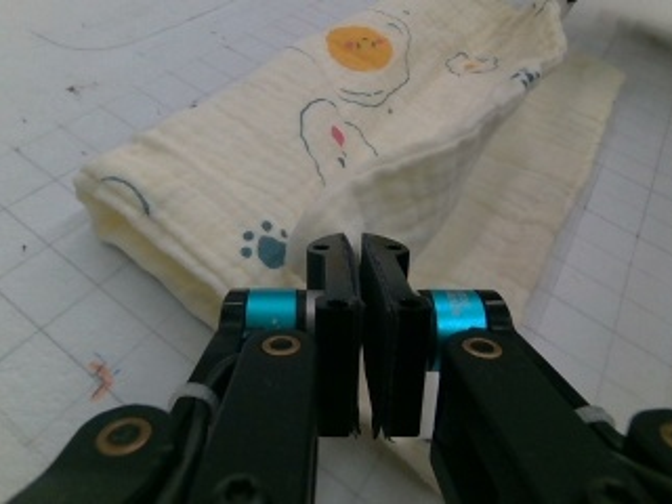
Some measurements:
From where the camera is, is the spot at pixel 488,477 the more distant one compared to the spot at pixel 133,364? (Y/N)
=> N.
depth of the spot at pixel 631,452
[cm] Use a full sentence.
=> The spot at pixel 631,452 lies at roughly 5.6 centimeters from the camera.
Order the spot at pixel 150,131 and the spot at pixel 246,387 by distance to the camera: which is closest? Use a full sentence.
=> Measured from the camera, the closer of the spot at pixel 150,131 and the spot at pixel 246,387 is the spot at pixel 246,387.
